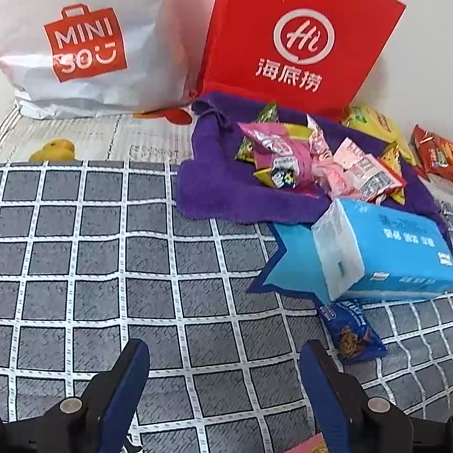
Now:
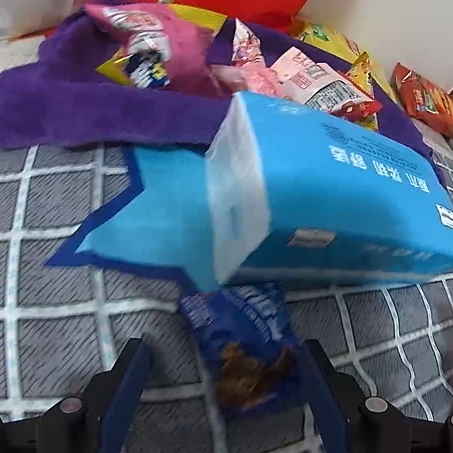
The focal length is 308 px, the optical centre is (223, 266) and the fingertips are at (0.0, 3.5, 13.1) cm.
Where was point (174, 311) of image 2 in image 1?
[314, 314]
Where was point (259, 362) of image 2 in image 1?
[357, 336]
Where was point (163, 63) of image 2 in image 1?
[292, 174]
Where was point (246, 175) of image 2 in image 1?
[348, 247]
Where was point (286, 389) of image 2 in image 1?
[369, 349]
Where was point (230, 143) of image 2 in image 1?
[334, 227]
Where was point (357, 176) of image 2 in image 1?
[396, 244]
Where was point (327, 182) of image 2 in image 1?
[384, 248]
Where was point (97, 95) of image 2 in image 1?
[262, 195]
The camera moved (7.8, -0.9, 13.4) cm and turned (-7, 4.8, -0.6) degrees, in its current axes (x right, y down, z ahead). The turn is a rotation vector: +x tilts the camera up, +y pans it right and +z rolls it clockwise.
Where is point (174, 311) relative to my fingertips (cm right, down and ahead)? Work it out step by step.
Same point in image 1: (314, 314)
Lens distortion: small
With the camera's turn undone = (314, 314) rotated by (7, -4.8, 0.6) degrees = (285, 276)
Parallax in x = 285 - 174 = 111 px
Pixels from centre = 285 - 223 = 62 px
Depth = (focal length * move right - pixels from centre * move ahead) / parallax = (308 * 7.8 - 62 * 13.4) / 111 = (2402.4 - 830.8) / 111 = 1571.6 / 111 = 14.2 cm
Right of the camera = (x - centre x) * depth / focal length = (174 - 223) * 14.2 / 308 = -2.3 cm
Down from the camera = (y - centre y) * depth / focal length = (311 - 266) * 14.2 / 308 = 2.1 cm
From the fingertips = (right, down, depth) - fingertips = (-2.3, 2.1, 14.2) - (0.0, 3.5, 13.1) = (-2.3, -1.4, 1.1) cm
Between the fingers? maybe
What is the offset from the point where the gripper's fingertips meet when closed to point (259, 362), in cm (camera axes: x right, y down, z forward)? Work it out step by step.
Same point in image 1: (357, 336)
Lens distortion: too large to triangulate
Depth by eye ≈ 12.0 cm
Right of the camera ≈ 1.4 cm
Down from the camera ≈ 3.9 cm
From the fingertips = (right, down, depth) - fingertips = (1.4, 3.9, 12.0) - (0.0, 3.5, 13.1) = (1.4, 0.4, -1.1) cm
Between the fingers? yes
